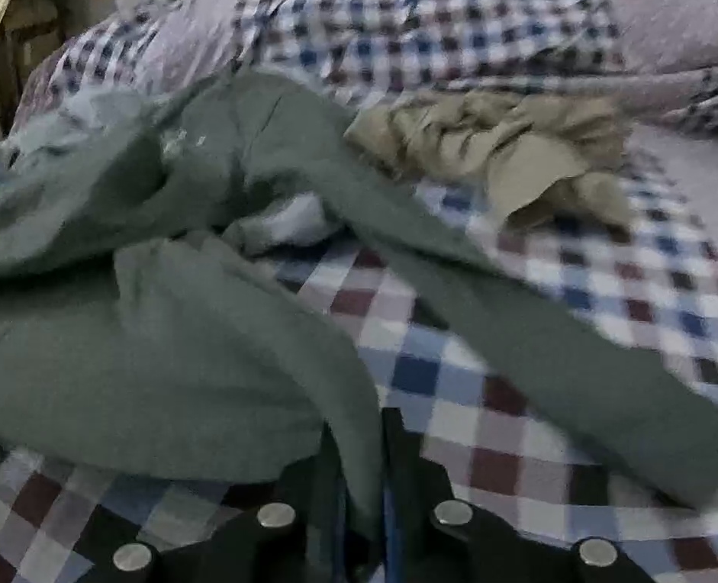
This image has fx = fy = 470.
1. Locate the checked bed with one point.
(638, 543)
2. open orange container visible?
No
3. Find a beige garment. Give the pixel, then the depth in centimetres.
(508, 139), 37.1 centimeters
